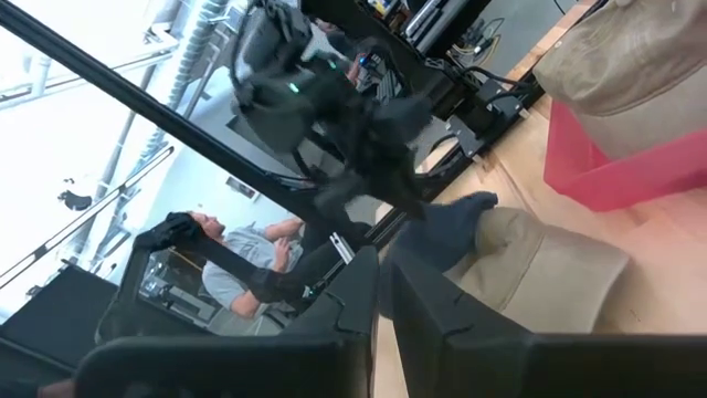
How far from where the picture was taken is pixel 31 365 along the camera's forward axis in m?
1.74

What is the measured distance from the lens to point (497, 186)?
56.9 cm

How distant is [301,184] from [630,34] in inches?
22.05

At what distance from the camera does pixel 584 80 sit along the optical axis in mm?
370

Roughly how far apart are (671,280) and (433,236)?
0.21m

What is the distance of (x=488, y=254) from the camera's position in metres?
0.41

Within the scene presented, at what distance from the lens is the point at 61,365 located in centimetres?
178.2

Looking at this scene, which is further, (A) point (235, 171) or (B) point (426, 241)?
(A) point (235, 171)

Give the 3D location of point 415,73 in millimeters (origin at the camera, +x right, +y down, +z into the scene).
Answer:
(110, -215, 603)

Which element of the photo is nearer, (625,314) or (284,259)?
(625,314)

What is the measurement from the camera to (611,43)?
0.36 m

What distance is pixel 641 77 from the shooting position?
326 millimetres

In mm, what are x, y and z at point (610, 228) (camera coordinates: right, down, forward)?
(265, 28, 362)

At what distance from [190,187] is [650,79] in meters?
4.85

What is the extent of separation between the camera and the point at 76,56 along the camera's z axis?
628 mm

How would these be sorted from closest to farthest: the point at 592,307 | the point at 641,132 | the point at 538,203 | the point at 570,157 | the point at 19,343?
the point at 592,307 < the point at 641,132 < the point at 570,157 < the point at 538,203 < the point at 19,343

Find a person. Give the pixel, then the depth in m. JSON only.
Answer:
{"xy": [253, 248], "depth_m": 2.343}

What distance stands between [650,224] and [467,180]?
1.107 feet
